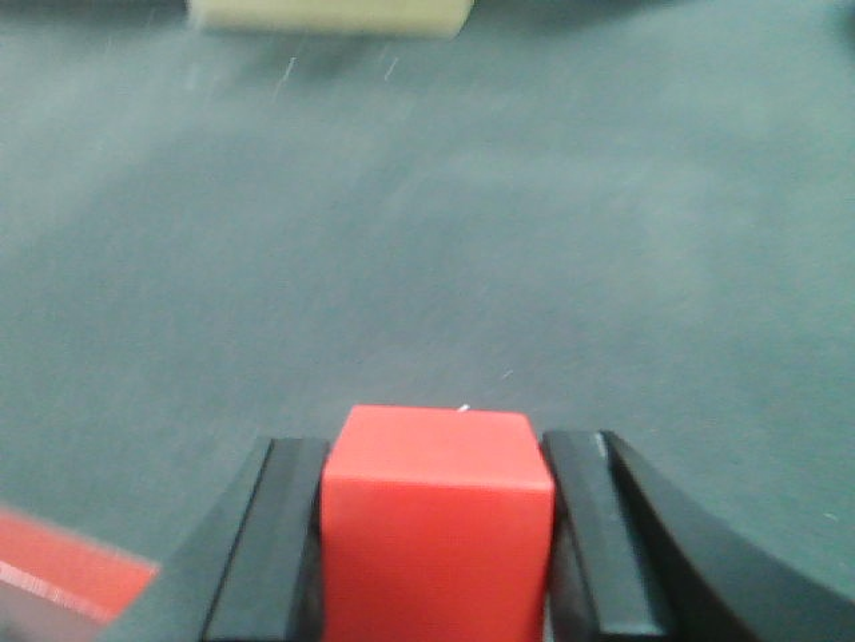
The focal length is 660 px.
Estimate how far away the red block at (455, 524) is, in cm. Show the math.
Real size ≈ 3.4 cm
Edge pixels: (322, 524), (551, 524)
Apparent size = 551 − 322 = 229 px
Distance from the camera = focal length × real size / apparent size = 660 × 3.4 / 229 = 9.8 cm
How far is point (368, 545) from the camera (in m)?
0.099
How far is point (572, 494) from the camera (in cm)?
9.8
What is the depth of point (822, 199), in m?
0.615
